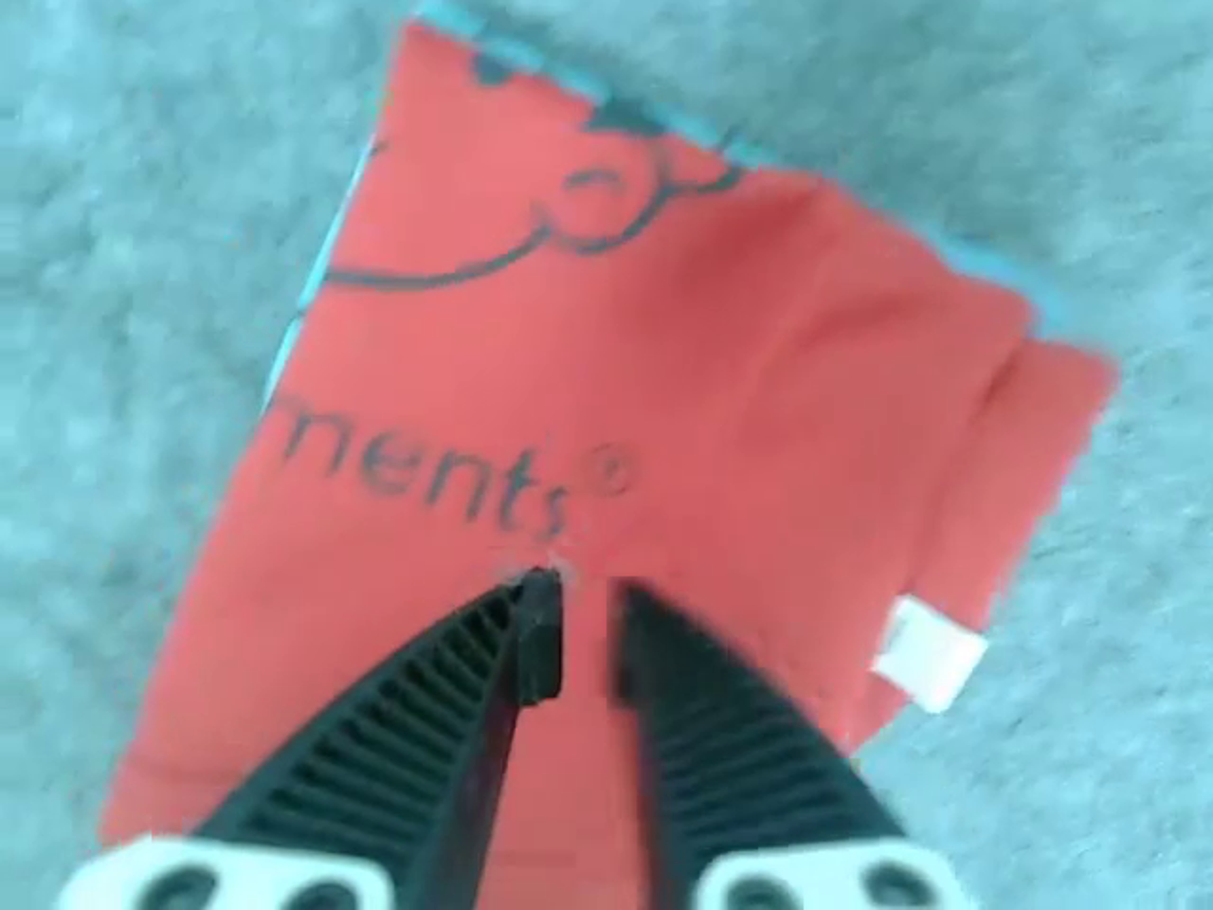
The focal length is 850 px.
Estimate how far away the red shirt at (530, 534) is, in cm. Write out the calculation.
Real span ≈ 14.0 cm
Edges: (260, 426), (870, 671)
Apparent span = sqrt((870 - 260)^2 + (671 - 426)^2) = 657 px
Depth = focal length * real span / apparent span = 850 * 14.0 / 657 = 18.1 cm
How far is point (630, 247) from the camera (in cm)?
18.5
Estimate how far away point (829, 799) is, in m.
0.086
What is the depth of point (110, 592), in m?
0.201
